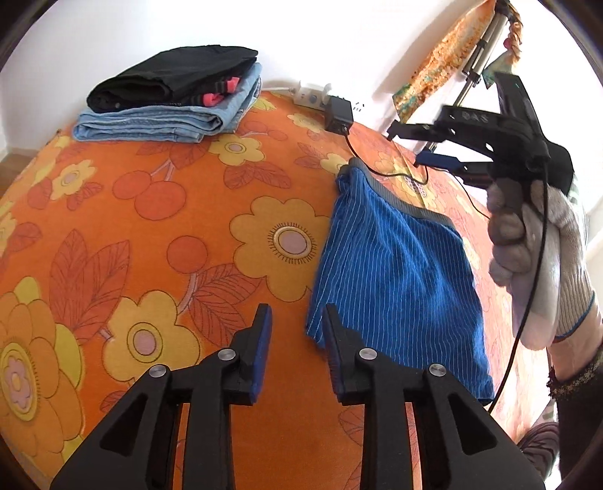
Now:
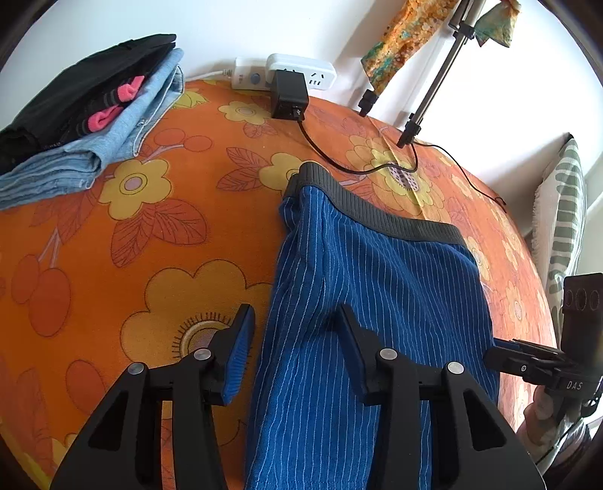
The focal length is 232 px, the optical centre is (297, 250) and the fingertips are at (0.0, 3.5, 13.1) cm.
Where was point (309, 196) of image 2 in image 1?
[356, 172]
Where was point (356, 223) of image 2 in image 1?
[381, 197]
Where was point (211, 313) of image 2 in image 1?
[294, 223]
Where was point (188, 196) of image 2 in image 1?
[276, 163]
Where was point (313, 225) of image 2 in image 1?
[360, 188]
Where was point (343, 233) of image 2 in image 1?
[374, 200]
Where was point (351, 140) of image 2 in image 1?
[379, 155]
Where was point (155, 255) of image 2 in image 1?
[257, 188]
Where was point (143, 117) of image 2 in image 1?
[242, 107]
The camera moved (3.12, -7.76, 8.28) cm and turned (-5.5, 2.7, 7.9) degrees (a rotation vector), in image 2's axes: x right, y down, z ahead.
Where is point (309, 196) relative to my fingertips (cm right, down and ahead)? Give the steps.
Match in image 1: (356, 172)
Lens distortion: too large to triangulate
Estimated depth ≈ 14.4 cm
Right of the camera = (x − centre x) × depth / focal length = (309 − 297) × 14.4 / 232 = 0.7 cm
Down from the camera = (y − centre y) × depth / focal length = (196 − 250) × 14.4 / 232 = -3.4 cm
From the fingertips = (right, down, depth) − fingertips = (0.7, -3.4, 14.4) − (0.0, 3.5, 13.1) = (0.7, -6.9, 1.3) cm
Between the fingers? no
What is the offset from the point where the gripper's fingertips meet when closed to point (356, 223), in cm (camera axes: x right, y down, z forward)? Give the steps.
Match in image 1: (381, 197)
Lens distortion: too large to triangulate
Estimated depth ≈ 16.5 cm
Right of the camera = (x − centre x) × depth / focal length = (356 − 297) × 16.5 / 232 = 4.2 cm
Down from the camera = (y − centre y) × depth / focal length = (223 − 250) × 16.5 / 232 = -1.9 cm
From the fingertips = (right, down, depth) − fingertips = (4.2, -1.9, 16.5) − (0.0, 3.5, 13.1) = (4.2, -5.4, 3.4) cm
Between the fingers? no
